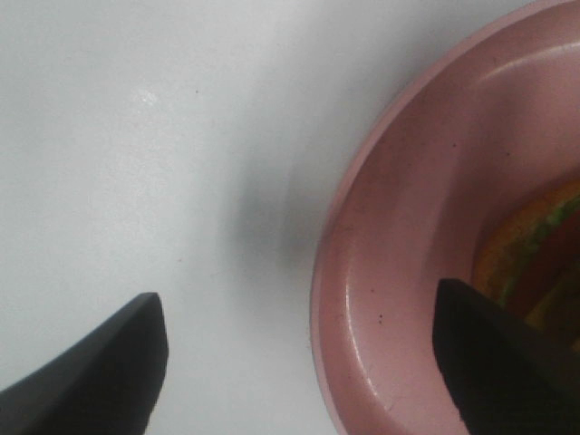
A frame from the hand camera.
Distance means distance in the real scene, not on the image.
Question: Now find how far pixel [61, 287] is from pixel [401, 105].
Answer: About 14.5 cm.

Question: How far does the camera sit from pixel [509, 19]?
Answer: About 13.8 cm.

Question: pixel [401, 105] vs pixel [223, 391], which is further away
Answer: Pixel [223, 391].

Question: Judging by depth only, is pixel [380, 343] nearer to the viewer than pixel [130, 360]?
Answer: No.

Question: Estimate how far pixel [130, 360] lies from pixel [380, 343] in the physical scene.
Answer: About 11.0 cm.

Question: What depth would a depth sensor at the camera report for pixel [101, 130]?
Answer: About 16.9 cm.

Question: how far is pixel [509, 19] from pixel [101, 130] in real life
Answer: About 14.3 cm.

